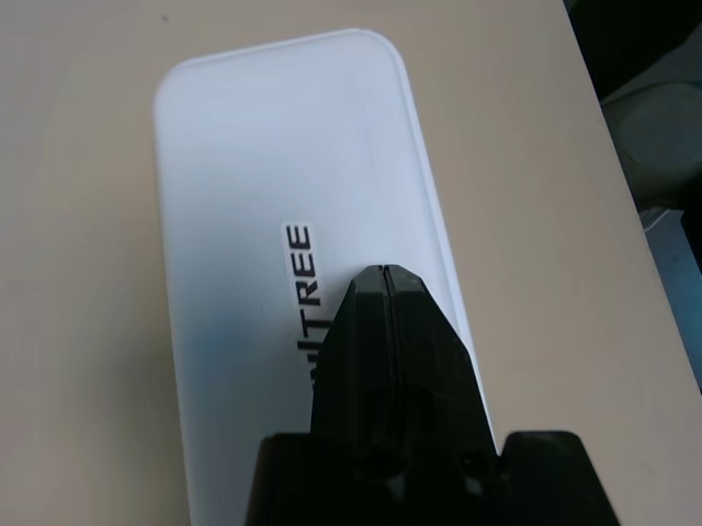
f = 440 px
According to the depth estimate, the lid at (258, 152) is thirteen centimetres from the camera.
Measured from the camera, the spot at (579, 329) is sixteen centimetres away.
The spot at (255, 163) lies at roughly thirteen centimetres from the camera.
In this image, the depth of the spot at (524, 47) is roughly nineteen centimetres.
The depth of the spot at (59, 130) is sixteen centimetres.
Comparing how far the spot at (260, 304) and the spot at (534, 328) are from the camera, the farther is the spot at (534, 328).
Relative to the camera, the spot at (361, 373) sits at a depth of seven centimetres.
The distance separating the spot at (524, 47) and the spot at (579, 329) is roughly twelve centimetres.
